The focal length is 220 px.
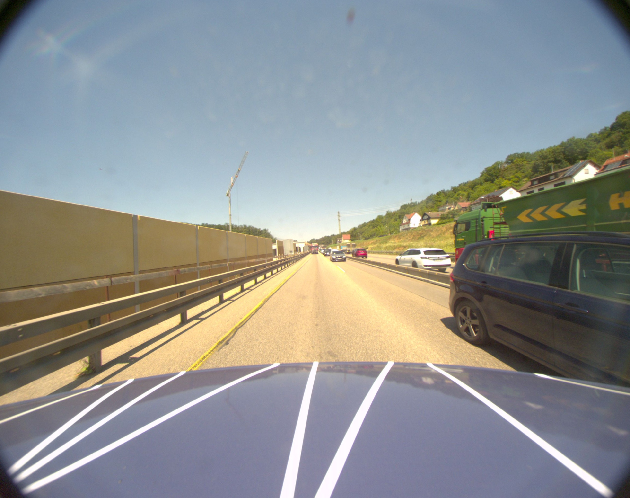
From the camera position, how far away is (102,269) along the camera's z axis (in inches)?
319

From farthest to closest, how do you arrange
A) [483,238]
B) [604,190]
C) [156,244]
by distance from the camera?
[483,238] > [156,244] > [604,190]

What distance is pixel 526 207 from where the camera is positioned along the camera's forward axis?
31.3 feet

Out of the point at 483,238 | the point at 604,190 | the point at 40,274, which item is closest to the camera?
the point at 40,274

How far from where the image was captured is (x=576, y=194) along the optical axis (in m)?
7.69

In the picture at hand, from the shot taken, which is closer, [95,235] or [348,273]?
[95,235]

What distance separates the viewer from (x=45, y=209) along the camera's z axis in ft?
21.2

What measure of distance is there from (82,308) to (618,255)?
12248 mm

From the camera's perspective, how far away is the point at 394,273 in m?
13.4

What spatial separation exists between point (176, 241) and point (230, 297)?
6.61 m

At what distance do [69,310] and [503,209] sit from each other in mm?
18558

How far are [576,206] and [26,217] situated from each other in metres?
17.1

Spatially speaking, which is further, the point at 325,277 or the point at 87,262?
the point at 325,277

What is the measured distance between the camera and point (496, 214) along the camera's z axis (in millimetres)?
11465

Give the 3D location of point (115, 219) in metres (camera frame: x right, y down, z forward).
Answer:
(-7.93, -1.26, 8.72)

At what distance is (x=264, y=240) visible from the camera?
33.4 m

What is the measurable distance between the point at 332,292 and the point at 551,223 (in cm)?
888

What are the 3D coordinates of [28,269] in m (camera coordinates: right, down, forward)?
(-7.87, 0.50, 6.05)

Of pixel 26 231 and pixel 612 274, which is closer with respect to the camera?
pixel 612 274

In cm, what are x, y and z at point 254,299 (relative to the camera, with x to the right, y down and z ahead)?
(-220, 171, 791)

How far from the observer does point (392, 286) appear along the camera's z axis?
9.27 metres

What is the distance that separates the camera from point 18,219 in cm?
589

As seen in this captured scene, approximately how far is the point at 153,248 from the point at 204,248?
4.79 meters
